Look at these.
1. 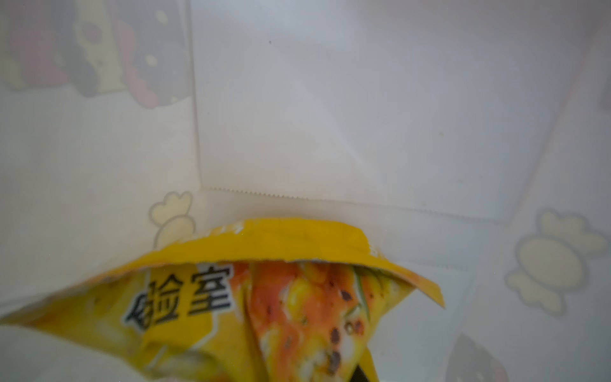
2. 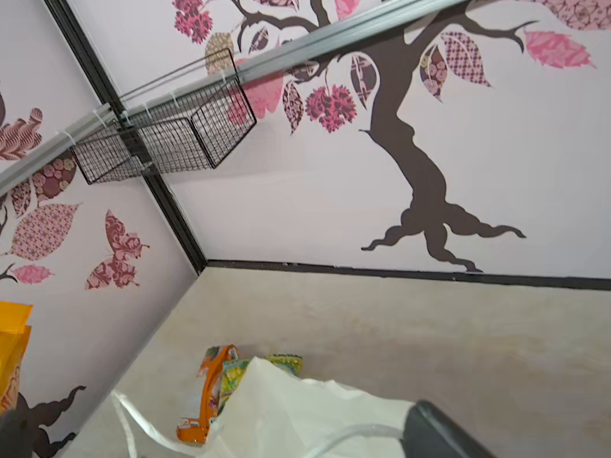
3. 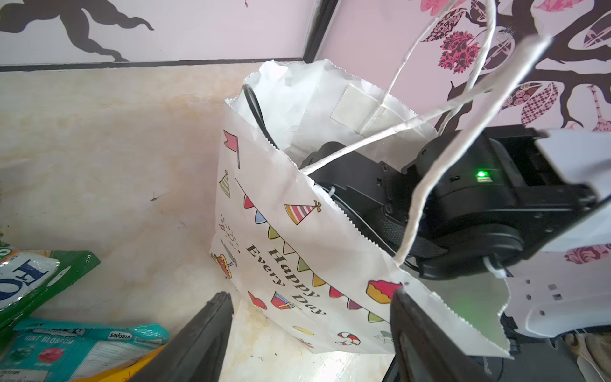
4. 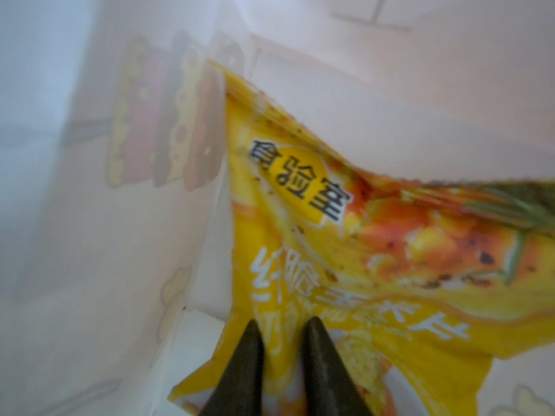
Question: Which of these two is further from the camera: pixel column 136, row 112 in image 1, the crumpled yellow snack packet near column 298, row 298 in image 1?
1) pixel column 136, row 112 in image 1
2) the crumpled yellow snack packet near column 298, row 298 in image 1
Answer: 1

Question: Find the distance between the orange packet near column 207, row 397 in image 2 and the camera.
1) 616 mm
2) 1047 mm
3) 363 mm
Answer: 1

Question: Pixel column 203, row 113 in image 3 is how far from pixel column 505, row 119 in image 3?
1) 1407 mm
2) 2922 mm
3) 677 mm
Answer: 3

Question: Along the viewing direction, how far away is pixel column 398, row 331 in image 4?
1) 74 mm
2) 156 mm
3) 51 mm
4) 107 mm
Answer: 4

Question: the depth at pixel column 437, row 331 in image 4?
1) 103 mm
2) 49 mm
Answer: 1

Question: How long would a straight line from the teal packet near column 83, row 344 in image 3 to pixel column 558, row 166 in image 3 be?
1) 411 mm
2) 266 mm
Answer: 1

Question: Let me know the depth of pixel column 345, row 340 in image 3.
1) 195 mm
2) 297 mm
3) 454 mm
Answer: 1

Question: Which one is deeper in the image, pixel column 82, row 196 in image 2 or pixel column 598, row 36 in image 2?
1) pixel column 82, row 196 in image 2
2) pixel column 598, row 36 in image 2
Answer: 1

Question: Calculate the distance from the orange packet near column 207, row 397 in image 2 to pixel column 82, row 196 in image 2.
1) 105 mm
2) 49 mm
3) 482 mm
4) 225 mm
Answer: 3

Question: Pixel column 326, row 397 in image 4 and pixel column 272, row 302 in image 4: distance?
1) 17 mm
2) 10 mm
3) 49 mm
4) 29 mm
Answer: 4

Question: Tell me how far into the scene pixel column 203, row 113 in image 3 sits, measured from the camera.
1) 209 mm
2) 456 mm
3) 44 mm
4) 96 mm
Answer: 2

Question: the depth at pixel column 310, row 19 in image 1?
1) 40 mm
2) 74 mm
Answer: 2

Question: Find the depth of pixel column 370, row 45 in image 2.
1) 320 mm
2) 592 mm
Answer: 2

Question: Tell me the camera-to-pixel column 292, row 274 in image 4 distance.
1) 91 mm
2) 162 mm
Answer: 1

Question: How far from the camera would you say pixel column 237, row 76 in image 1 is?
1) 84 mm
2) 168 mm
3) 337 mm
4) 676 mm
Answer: 1

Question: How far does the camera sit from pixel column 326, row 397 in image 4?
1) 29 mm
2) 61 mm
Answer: 2

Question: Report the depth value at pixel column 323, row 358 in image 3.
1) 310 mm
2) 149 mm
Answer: 1

